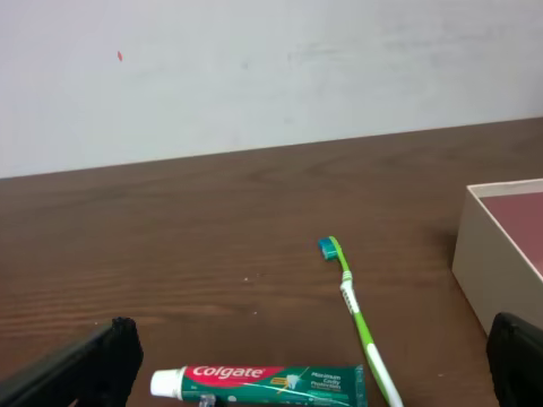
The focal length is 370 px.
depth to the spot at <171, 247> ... 425 mm
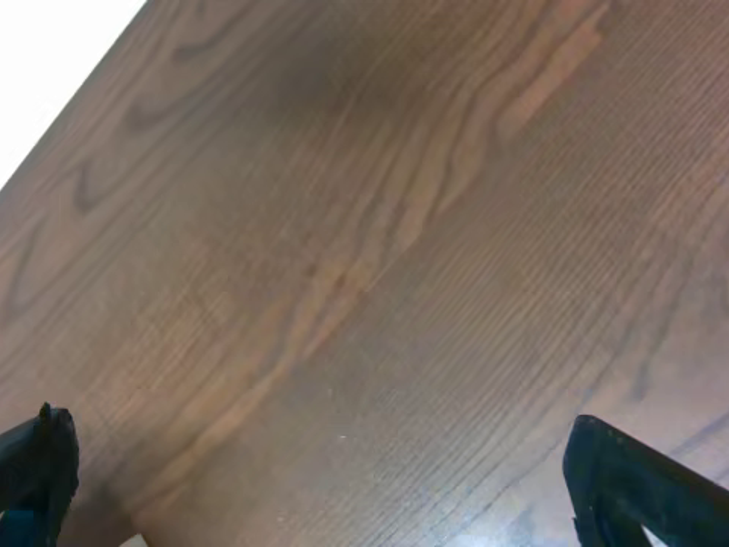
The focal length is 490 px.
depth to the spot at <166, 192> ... 426 mm
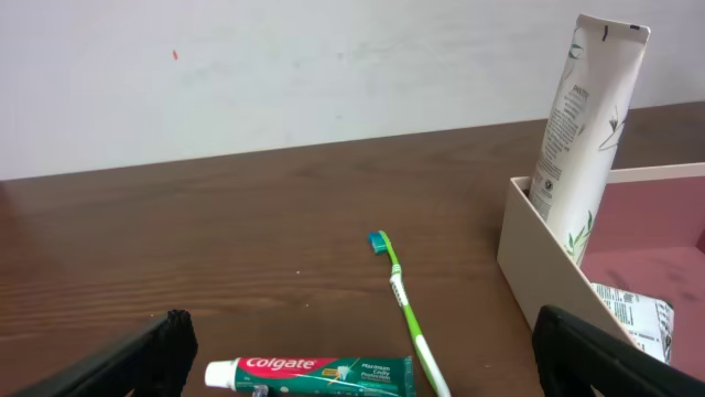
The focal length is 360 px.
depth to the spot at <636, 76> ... 198 mm
